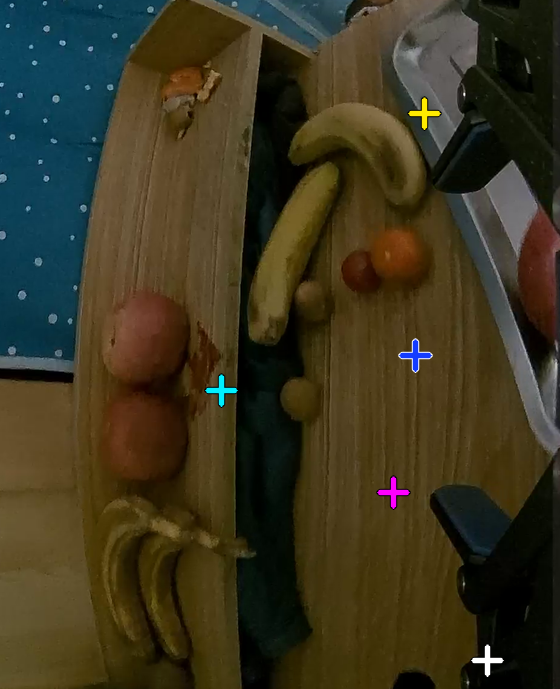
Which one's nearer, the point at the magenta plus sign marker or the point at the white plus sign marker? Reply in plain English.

Of the point at the magenta plus sign marker and the point at the white plus sign marker, the lower depth value goes to the point at the white plus sign marker.

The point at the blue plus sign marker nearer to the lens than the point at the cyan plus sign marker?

Yes

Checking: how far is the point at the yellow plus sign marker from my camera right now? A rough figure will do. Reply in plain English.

Measured from the camera, the point at the yellow plus sign marker is 24 cm away.

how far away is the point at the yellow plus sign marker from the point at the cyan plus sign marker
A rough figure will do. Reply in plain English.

The Euclidean distance from the point at the cyan plus sign marker to the point at the yellow plus sign marker measures 22 cm.

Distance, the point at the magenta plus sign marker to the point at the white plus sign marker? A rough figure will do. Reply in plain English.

The distance separating the point at the magenta plus sign marker and the point at the white plus sign marker is roughly 20 cm.

